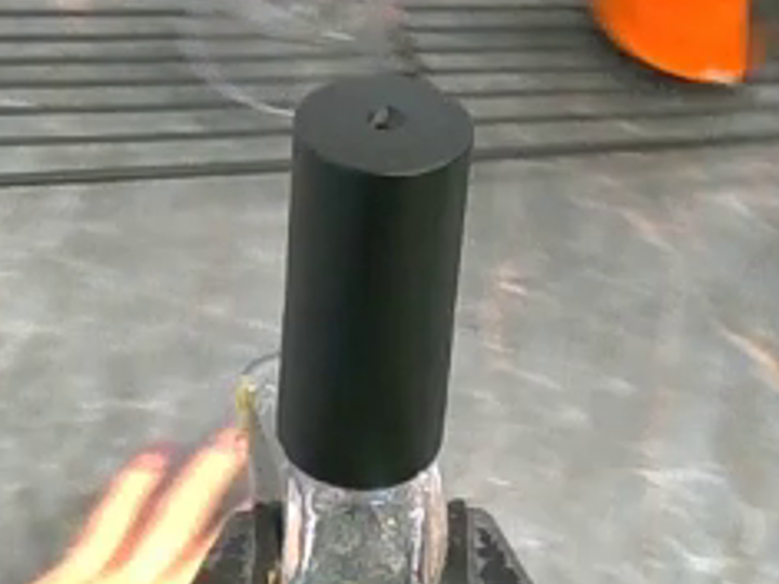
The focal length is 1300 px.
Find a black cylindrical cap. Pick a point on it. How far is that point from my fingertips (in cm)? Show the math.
Where the fingertips would meet: pixel (372, 542), depth ≈ 14.9 cm
Black cylindrical cap: pixel (379, 141), depth ≈ 10.3 cm
Forward = object depth − fingertip depth = 10.3 − 14.9 = -4.6 cm
Right of the fingertips ≈ 0.1 cm
Down from the fingertips ≈ -3.7 cm
Total distance = √(forward² + right² + down²) = √((-4.6)² + 0.1² + (-3.7)²) = 5.9 cm
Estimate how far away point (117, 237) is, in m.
0.489
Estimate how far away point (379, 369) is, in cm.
11.1
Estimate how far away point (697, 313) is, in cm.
53.5
